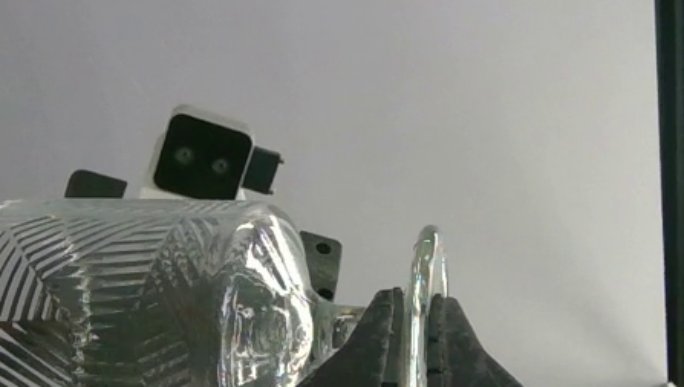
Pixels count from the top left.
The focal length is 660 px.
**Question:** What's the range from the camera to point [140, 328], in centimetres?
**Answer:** 16.4 cm

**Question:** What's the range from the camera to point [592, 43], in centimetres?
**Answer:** 72.6 cm

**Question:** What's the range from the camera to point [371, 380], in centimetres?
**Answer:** 9.2 cm

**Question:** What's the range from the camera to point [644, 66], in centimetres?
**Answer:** 74.1 cm

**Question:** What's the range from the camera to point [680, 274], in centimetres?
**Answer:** 258.6 cm

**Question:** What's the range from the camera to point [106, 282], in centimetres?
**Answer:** 16.6 cm

